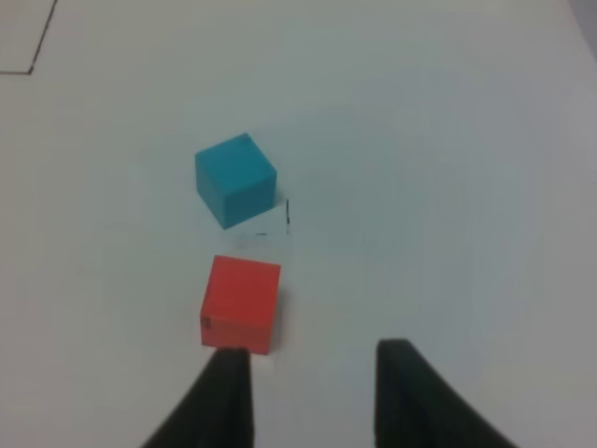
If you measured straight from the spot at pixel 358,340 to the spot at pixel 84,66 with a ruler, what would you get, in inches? 12.7 inches
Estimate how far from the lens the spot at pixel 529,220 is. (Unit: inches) The spot at pixel 529,220 sits about 18.7 inches away.
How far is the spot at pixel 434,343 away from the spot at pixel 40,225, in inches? I'd say 10.7 inches.
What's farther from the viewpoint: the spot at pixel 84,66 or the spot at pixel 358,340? The spot at pixel 84,66 is farther.
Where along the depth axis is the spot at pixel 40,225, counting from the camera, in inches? Estimated at 17.0 inches.
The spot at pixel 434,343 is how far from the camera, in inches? It's roughly 16.0 inches from the lens.
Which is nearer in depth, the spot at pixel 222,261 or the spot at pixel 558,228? That would be the spot at pixel 222,261.
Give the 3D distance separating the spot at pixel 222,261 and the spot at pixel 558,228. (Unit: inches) Best guess: 10.0 inches.
